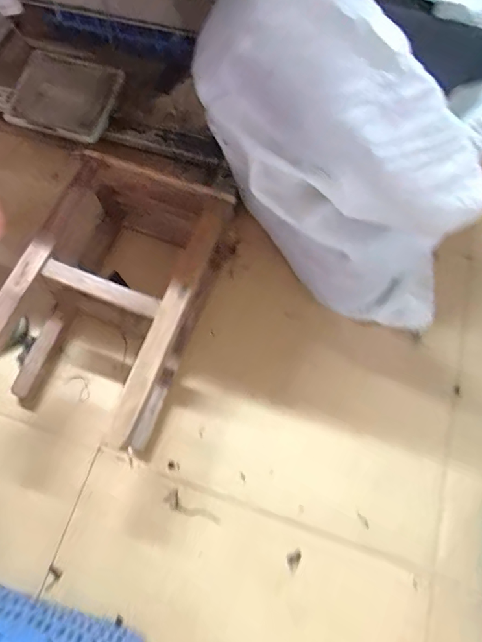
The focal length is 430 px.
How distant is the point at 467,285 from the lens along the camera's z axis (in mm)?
961

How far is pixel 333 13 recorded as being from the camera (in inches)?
19.33

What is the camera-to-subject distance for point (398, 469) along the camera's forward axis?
2.644ft

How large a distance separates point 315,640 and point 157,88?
3.929 ft

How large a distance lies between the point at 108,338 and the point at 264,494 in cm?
39.8

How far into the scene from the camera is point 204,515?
76.8cm

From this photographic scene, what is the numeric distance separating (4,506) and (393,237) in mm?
796

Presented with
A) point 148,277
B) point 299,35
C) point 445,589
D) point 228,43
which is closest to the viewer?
point 299,35

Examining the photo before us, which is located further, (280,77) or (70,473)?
(70,473)

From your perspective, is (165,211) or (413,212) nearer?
(413,212)

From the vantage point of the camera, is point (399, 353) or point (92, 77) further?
point (92, 77)

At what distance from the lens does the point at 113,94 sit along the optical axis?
93.1 cm

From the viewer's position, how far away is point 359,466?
79.9 cm

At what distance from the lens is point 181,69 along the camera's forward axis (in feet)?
3.327

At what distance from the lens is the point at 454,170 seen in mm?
513

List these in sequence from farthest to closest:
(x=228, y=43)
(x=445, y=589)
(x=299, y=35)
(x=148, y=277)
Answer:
(x=148, y=277), (x=445, y=589), (x=228, y=43), (x=299, y=35)

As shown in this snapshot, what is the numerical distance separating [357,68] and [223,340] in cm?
59.2

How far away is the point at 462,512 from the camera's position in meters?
0.817

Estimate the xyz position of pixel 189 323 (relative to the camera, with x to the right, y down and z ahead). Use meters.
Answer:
(-0.097, 0.001, 0.803)

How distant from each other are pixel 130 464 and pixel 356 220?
22.25 inches

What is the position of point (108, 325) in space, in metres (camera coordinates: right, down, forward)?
(-0.260, 0.006, 0.830)

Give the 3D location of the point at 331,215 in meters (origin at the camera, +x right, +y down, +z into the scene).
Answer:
(0.136, -0.160, 0.640)

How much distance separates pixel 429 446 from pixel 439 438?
24 mm
